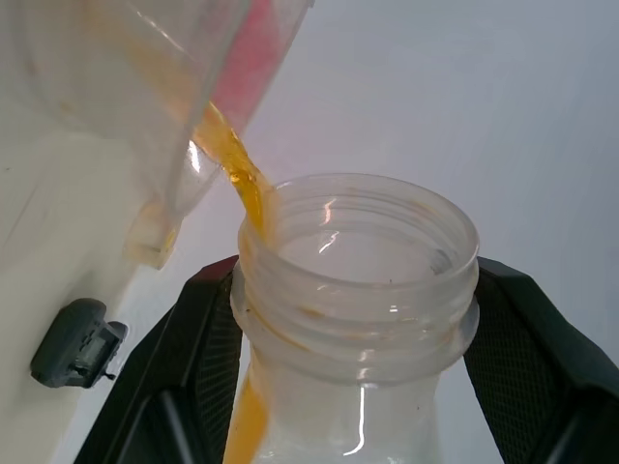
The depth of the point at x=249, y=296 is 7.5 cm.
Relative to the camera, the point at x=169, y=320 sits at a depth of 6.9 cm.
The point at x=249, y=296 lies at a distance from the point at x=43, y=331 of about 41.7 cm.
The point at x=264, y=341 sits 7.3 cm from the camera.
Measured from the camera, the point at x=43, y=331 is 38.8 cm away.
The point at x=523, y=445 sits 6.6 cm from the camera.
The segment joining the point at x=179, y=305 and the point at x=534, y=354 has a length of 6.4 cm.
In this image, the depth of the point at x=534, y=354 is roughly 6.4 cm.
